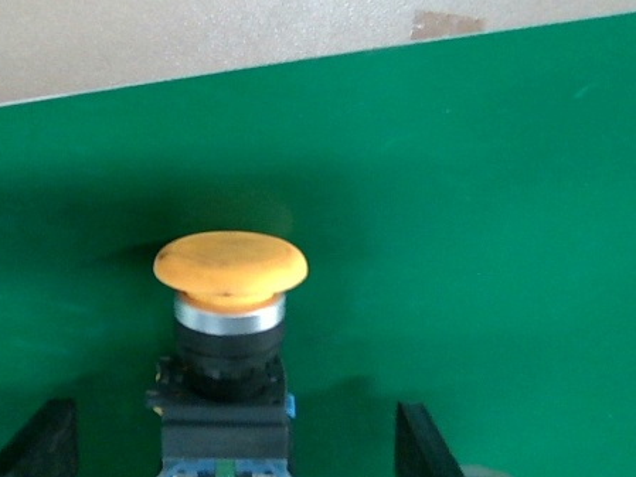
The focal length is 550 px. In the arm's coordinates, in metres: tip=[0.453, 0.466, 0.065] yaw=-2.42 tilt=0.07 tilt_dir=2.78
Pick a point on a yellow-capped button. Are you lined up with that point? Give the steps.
Yellow-capped button: at (227, 364)
Where the gripper would land: (241, 416)
Error right in the image: about -0.003 m
Error up in the image: about 0.029 m
Image right, in the arm's axes = (cos(yaw), sin(yaw)) = (cos(-2.42), sin(-2.42)) = (-0.751, -0.661)
Image up, in the arm's axes = (-sin(yaw), cos(yaw)) = (0.661, -0.751)
Move = error right * image right + error up * image up = -0.003 * (-0.751, -0.661) + 0.029 * (0.661, -0.751) = (0.021, -0.020) m
New position = tip + move = (0.453, 0.466) + (0.021, -0.020) = (0.474, 0.446) m
Distance to move = sqrt(0.021^2 + (-0.020)^2) = 0.029 m
Lined up (within 0.02 m)? 0.029 >= 0.02, so no
